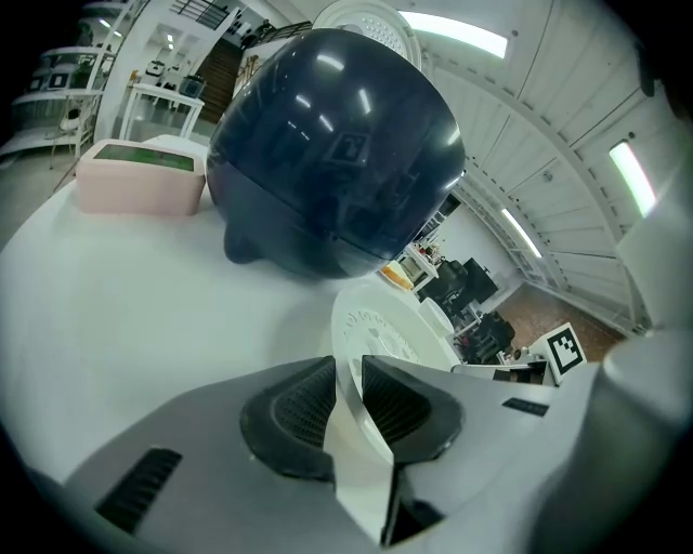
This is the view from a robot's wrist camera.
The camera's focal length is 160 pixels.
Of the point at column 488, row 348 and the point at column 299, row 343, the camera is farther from the point at column 488, row 348.
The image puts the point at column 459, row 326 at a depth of 3625 millimeters.
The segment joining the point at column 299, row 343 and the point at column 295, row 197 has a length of 117 millimeters.
